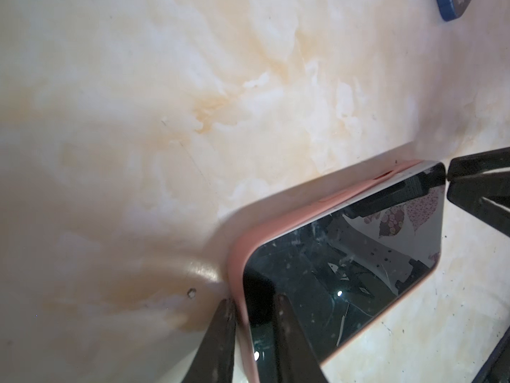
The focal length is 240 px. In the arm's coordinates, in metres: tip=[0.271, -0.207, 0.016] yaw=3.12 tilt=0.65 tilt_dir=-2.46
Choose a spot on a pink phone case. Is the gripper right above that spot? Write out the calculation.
Pink phone case: at (236, 269)
Going straight down, the gripper lands at: (250, 314)
Offset right in the image ≈ -0.005 m
Offset up in the image ≈ 0.018 m
Image right, in the arm's axes = (cos(yaw), sin(yaw)) = (cos(3.12), sin(3.12)) = (-1.000, 0.022)
Image up, in the arm's axes = (-sin(yaw), cos(yaw)) = (-0.022, -1.000)
Move = offset right * image right + offset up * image up = -0.005 * (-1.000, 0.022) + 0.018 * (-0.022, -1.000) = (0.005, -0.018) m
Goal = tip + move = (0.271, -0.207) + (0.005, -0.018) = (0.276, -0.225) m
Length of the move = sqrt(0.005^2 + (-0.018)^2) = 0.019 m
Lined up (within 0.02 m)? 0.019 < 0.02, so yes
